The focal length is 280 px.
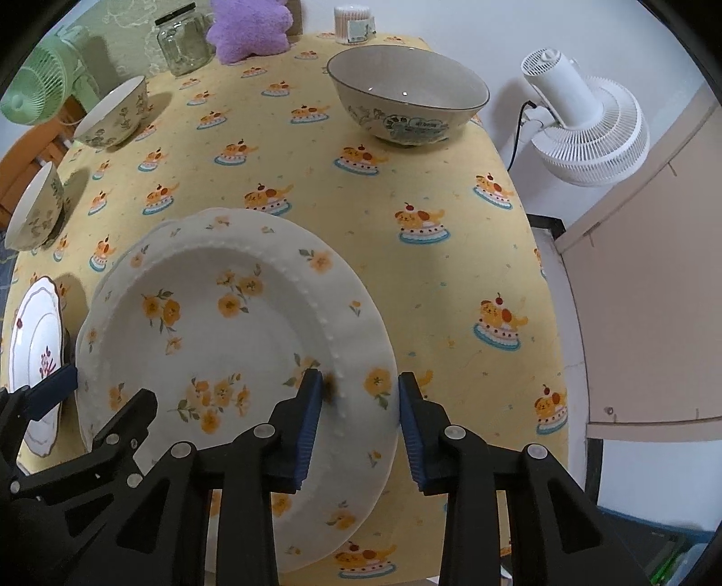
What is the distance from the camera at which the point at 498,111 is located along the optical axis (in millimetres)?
494

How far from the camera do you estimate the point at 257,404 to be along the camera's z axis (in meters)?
0.139

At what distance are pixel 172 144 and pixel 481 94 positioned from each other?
1.009 ft

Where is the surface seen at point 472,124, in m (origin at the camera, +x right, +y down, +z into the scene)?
(0.121, -0.196, 0.231)

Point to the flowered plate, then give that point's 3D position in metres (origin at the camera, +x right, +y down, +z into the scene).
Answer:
(225,342), at (-0.077, 0.019, 0.146)

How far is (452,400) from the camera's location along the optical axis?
15.6 centimetres

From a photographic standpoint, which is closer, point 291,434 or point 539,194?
point 291,434

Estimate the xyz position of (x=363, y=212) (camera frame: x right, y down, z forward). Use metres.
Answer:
(0.003, -0.069, 0.189)

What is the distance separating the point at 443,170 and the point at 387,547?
283 mm

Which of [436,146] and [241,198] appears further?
[436,146]

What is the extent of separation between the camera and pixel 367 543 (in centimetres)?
12.7

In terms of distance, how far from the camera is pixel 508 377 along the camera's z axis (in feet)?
0.526

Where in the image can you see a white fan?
[582,121]

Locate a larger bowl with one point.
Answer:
[406,99]

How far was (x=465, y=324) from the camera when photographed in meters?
0.169

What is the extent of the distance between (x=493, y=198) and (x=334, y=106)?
18.0 cm

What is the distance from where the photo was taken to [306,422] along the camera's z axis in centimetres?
8.5

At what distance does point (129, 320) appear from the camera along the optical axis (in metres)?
0.132

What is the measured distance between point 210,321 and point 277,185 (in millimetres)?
117
